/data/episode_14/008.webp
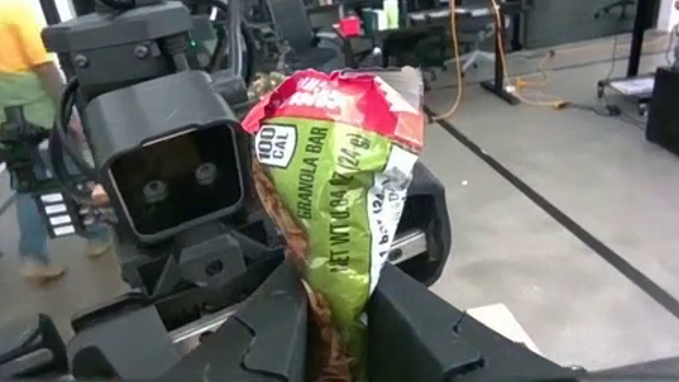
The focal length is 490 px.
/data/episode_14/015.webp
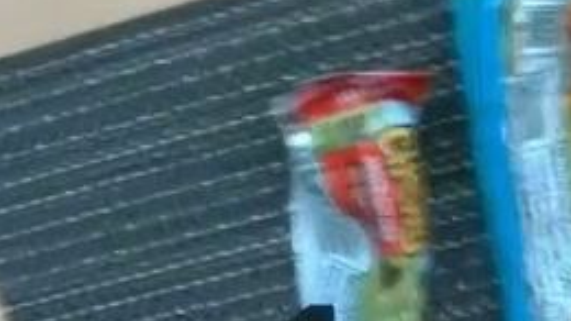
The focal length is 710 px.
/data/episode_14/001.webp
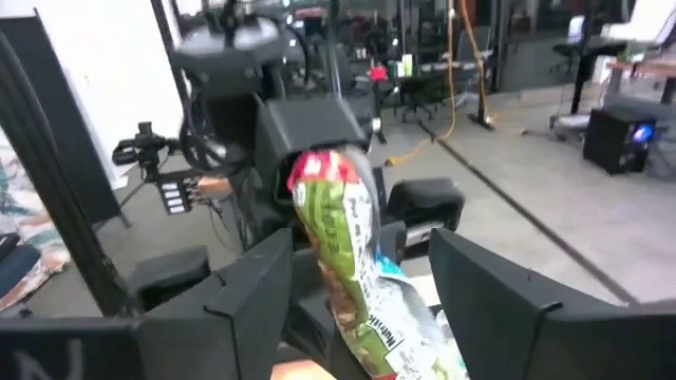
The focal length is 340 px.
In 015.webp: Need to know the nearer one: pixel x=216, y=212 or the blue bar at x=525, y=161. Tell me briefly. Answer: The blue bar at x=525, y=161 is nearer.
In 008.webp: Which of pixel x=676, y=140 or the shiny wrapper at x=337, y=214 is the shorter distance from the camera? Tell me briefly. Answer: The shiny wrapper at x=337, y=214 is closer.
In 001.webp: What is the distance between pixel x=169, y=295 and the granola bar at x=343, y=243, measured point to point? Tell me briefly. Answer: Around 0.09 m.
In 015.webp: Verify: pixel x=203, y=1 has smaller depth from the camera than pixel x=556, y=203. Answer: nope
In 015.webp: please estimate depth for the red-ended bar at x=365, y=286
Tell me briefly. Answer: That's 0.19 m.
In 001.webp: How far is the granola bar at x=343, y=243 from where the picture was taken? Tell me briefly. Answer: 0.12 m, roughly.
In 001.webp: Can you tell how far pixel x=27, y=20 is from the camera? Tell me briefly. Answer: Looks like 2.48 m.
